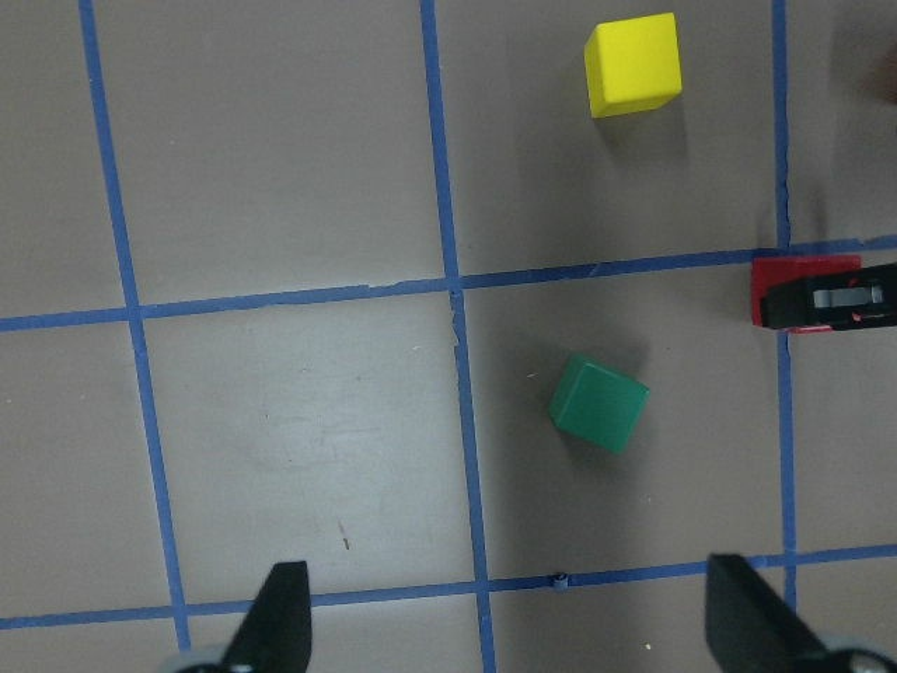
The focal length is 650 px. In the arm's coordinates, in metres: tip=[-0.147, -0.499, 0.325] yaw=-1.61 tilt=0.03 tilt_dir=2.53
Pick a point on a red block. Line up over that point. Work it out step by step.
Red block: pixel (771, 272)
Where the gripper would land: (475, 359)
Gap right in the image ≈ 0.213 m
Gap up in the image ≈ 0.064 m
Image right, in the arm's axes = (cos(yaw), sin(yaw)) = (cos(-1.61), sin(-1.61)) = (-0.039, -0.999)
Image up, in the arm's axes = (-sin(yaw), cos(yaw)) = (0.999, -0.039)
Move = gap right · image right + gap up · image up = 0.213 · (-0.039, -0.999) + 0.064 · (0.999, -0.039) = (0.056, -0.215) m
New position = tip + move = (-0.147, -0.499) + (0.056, -0.215) = (-0.091, -0.714) m
Distance to move = √(0.056² + (-0.215)²) = 0.222 m
Lined up to begin with (within 0.02 m)? 0.222 ≥ 0.02, so no
